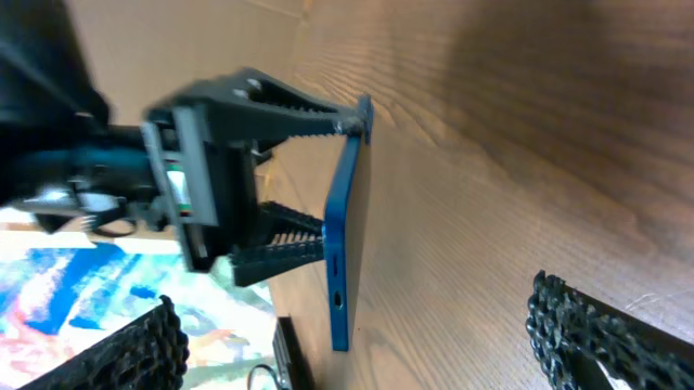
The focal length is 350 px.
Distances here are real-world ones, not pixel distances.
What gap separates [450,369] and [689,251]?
168mm

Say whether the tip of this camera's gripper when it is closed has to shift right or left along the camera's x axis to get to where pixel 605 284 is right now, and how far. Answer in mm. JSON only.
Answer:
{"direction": "right", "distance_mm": 129}

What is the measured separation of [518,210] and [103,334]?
1.092 metres

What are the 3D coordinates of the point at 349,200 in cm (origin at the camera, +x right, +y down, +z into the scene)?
(0.2, 0.3, 13.2)

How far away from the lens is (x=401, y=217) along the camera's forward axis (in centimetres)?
34.2

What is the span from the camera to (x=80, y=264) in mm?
845

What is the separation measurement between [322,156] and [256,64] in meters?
0.357

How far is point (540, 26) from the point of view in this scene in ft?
0.735

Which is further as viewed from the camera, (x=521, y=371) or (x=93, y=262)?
(x=93, y=262)

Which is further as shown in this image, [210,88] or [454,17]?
[454,17]

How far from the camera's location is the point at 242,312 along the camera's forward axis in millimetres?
1053

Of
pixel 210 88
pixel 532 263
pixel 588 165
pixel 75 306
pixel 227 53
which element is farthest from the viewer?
pixel 75 306

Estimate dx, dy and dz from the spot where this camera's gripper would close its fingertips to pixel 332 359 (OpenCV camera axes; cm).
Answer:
(-1.4, 17.6, 35.2)

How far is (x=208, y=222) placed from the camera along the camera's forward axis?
0.593ft

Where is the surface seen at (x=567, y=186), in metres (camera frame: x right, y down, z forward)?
(0.125, -0.004, 0.195)

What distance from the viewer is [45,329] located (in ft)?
2.865

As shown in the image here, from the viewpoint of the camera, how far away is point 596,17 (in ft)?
0.628

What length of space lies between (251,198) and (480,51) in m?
0.205

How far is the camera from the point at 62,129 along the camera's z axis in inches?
7.38

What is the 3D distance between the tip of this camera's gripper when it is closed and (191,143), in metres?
0.109

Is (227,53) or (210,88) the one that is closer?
(210,88)

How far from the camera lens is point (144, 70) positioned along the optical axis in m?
0.713

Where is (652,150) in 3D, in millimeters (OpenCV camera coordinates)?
(143, -20, 161)

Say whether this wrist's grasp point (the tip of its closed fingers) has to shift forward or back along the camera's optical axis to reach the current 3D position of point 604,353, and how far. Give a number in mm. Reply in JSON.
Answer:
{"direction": "back", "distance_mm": 27}

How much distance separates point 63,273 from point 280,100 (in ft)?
3.101

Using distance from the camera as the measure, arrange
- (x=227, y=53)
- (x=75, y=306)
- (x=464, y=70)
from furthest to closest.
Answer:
(x=75, y=306) → (x=227, y=53) → (x=464, y=70)

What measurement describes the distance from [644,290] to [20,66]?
30.4cm
